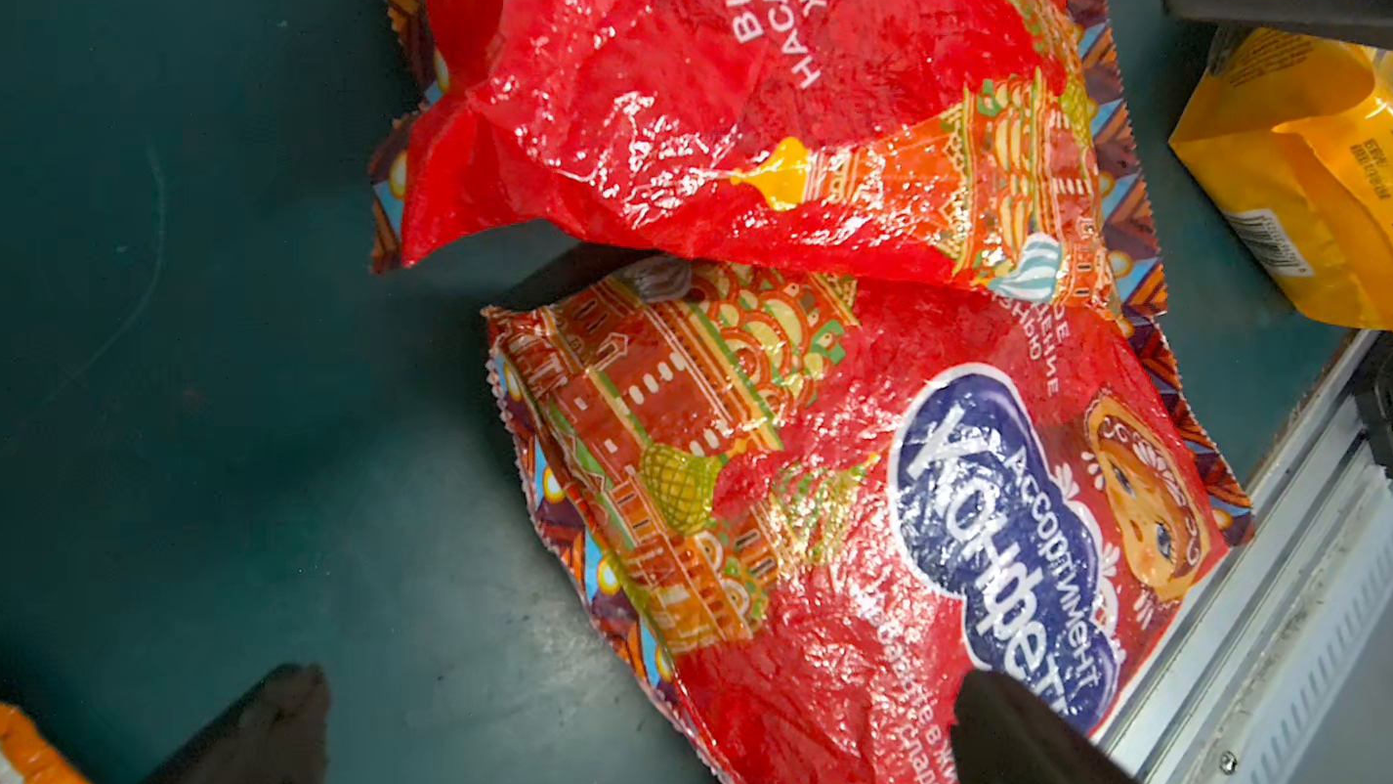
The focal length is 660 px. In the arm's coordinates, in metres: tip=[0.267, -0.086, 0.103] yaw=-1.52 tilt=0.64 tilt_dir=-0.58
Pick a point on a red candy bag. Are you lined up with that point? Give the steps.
Red candy bag: pixel (863, 488)
Spot straight below the gripper: (505, 544)
Error right in the picture: about 0.080 m
Error up in the picture: about 0.017 m
Picture right, in the arm's axes = (cos(yaw), sin(yaw)) = (cos(-1.52), sin(-1.52)) = (0.051, -0.999)
Picture up, in the arm's axes = (-sin(yaw), cos(yaw)) = (0.999, 0.051)
Move = error right * picture right + error up * picture up = 0.080 * (0.051, -0.999) + 0.017 * (0.999, 0.051) = (0.021, -0.079) m
New position = tip + move = (0.267, -0.086) + (0.021, -0.079) = (0.288, -0.165) m
Length of the move = sqrt(0.021^2 + (-0.079)^2) = 0.082 m
Lined up (within 0.02 m)? 0.082 >= 0.02, so no
